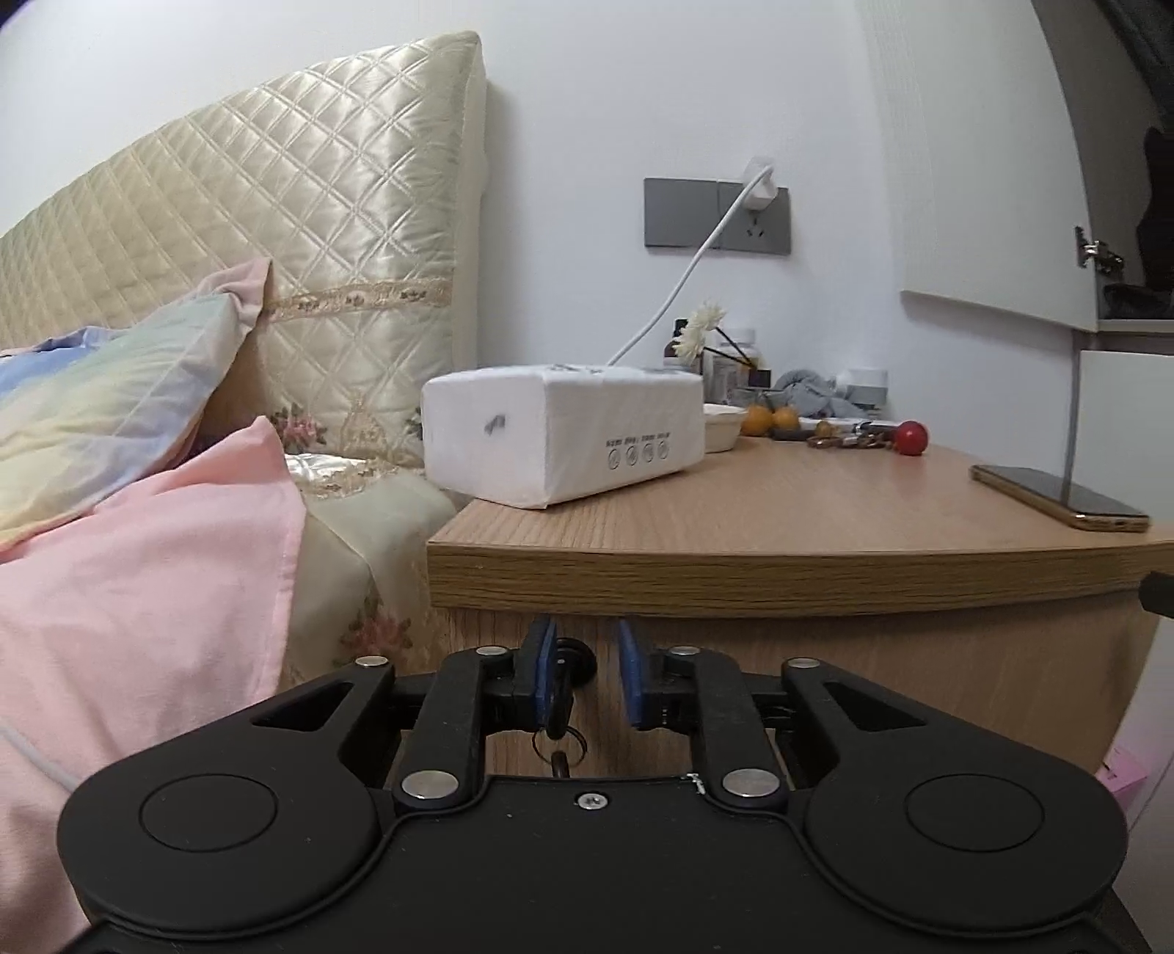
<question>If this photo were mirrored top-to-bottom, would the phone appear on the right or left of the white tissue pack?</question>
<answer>right</answer>
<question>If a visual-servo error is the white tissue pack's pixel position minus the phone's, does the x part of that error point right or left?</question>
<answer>left</answer>
